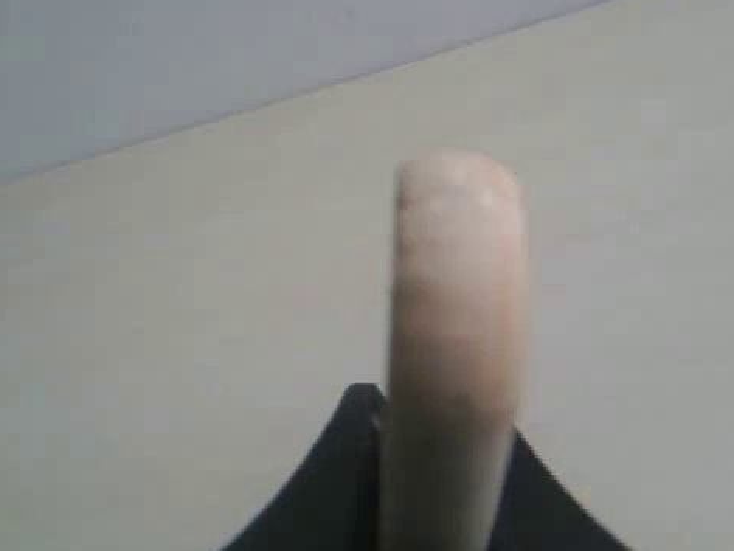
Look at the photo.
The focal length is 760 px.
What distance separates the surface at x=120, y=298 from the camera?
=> 0.412m from the camera.
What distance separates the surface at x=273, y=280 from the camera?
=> 0.382m from the camera.
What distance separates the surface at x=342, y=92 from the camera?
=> 0.487m from the camera.
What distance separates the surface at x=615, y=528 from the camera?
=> 0.242m from the camera.
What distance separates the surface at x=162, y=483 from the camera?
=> 0.318m from the camera.
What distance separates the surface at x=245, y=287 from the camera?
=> 0.384m from the camera.
